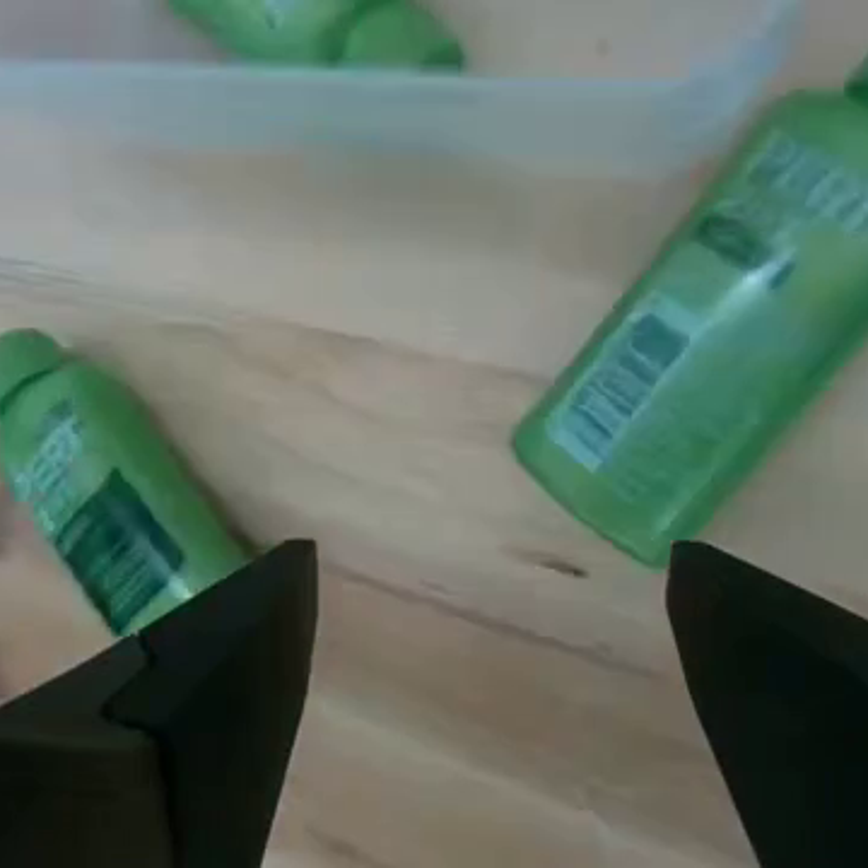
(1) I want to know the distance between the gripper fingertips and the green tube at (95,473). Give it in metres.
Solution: 0.116 m.
